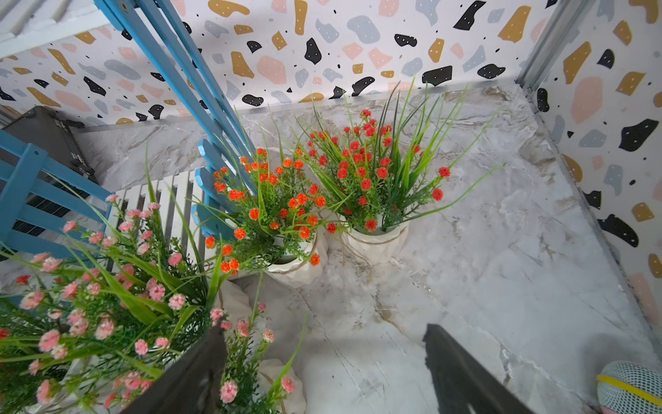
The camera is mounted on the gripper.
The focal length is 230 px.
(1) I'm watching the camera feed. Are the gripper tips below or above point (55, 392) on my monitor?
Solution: above
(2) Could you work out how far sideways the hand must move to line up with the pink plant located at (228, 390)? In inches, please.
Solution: left: 2.6 inches
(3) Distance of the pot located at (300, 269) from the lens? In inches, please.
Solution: approximately 10.4 inches
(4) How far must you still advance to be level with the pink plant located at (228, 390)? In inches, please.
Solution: approximately 1.0 inches
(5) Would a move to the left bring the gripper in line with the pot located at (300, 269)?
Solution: yes
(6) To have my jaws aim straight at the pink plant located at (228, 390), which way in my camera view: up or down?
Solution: down
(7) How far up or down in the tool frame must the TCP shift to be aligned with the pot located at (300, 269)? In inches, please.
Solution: down: 3.6 inches
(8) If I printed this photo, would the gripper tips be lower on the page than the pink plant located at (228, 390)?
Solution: no
